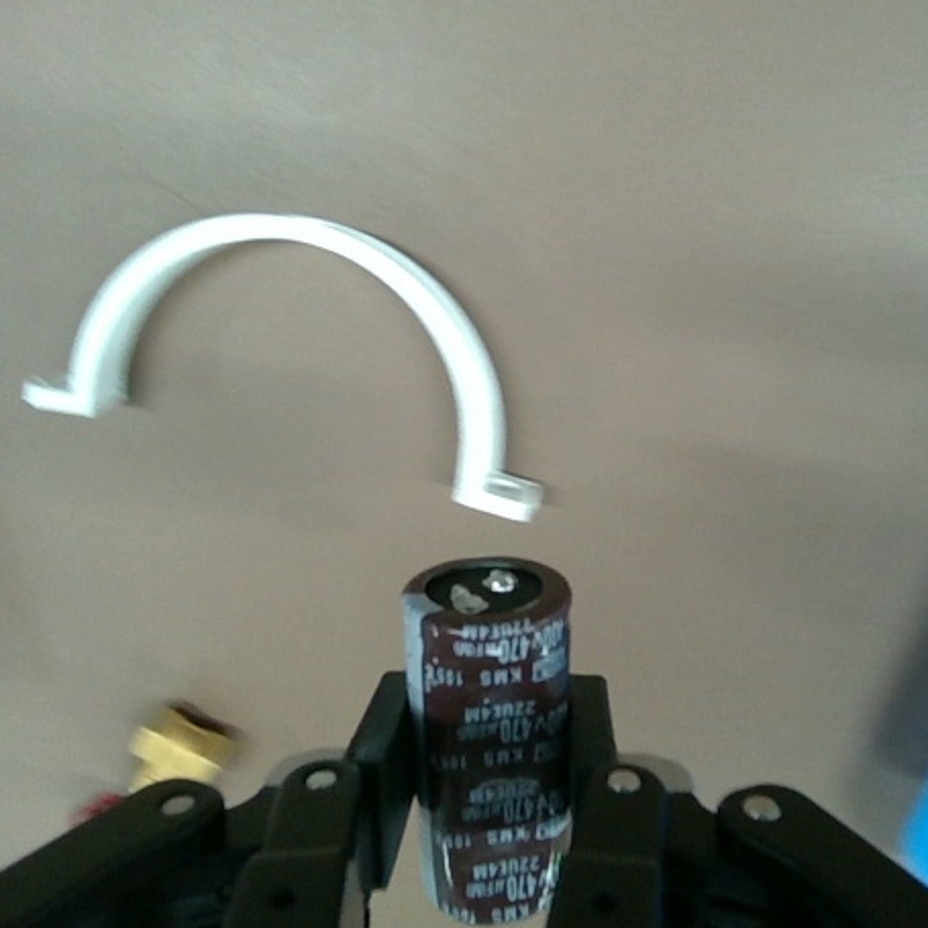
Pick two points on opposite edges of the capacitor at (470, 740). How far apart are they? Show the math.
Actual span ≈ 2.6 cm
Edge pixels: (417, 741), (568, 739)
Span in pixels = √((568 − 417)² + (741 − 739)²) = 151 px
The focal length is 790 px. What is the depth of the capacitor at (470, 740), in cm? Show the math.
Depth = focal length × actual span ÷ span in pixels = 790 × 2.6 ÷ 151 = 13.6 cm
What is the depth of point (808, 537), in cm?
32.2
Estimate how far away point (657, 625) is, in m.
0.339
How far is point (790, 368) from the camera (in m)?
0.301
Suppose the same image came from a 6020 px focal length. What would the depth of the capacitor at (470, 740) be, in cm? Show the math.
Depth = focal length × actual span ÷ span in pixels = 6020 × 2.6 ÷ 151 = 103.7 cm
